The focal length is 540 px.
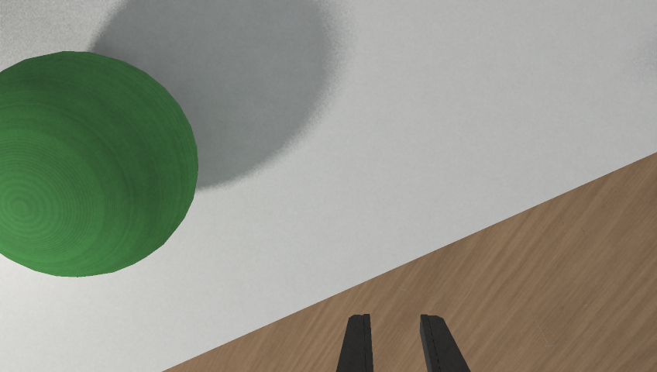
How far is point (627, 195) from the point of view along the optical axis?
0.196 meters

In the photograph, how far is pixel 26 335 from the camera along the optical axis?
0.227 meters

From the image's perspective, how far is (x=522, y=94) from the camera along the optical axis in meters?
0.183

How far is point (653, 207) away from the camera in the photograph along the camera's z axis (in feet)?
0.645

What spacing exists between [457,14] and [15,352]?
0.222m

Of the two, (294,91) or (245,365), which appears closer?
(294,91)

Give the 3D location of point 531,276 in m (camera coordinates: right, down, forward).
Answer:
(0.078, 0.035, 0.208)

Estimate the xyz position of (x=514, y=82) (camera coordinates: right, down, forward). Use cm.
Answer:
(6.2, -3.5, 18.2)

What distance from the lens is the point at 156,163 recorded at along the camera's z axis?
14.5 cm

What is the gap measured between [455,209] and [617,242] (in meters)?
0.062

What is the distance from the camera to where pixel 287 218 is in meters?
0.203

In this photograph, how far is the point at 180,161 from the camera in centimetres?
15.4

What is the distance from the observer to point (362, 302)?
216 millimetres

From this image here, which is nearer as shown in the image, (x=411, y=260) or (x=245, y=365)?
(x=411, y=260)

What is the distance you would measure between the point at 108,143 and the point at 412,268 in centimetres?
12.2

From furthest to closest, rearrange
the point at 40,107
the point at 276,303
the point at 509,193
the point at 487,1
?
the point at 276,303 → the point at 509,193 → the point at 487,1 → the point at 40,107

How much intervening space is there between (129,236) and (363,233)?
0.089 metres

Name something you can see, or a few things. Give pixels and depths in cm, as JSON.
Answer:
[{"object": "ball", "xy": [90, 164], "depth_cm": 13.4}]
